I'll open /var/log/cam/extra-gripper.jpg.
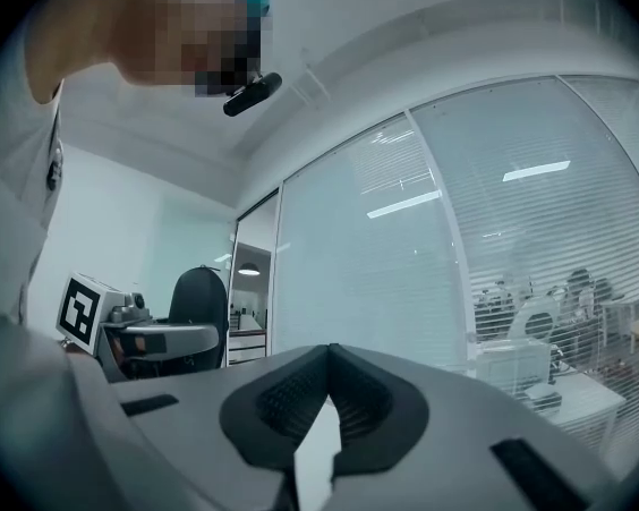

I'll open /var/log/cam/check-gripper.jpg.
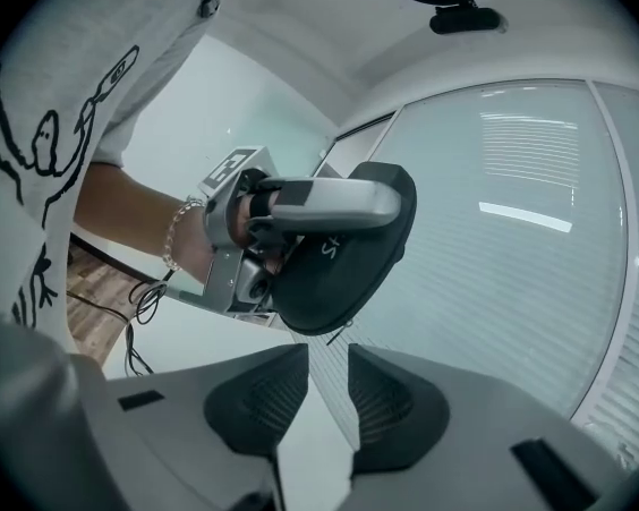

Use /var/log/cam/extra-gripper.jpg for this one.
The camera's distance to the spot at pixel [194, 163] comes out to 70.5 inches.
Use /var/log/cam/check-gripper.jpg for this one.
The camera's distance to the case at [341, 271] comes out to 4.1 inches.
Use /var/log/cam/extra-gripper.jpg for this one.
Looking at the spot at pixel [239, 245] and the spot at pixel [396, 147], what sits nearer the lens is the spot at pixel [396, 147].
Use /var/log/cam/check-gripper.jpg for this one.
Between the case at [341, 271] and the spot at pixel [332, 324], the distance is 1.4 inches.
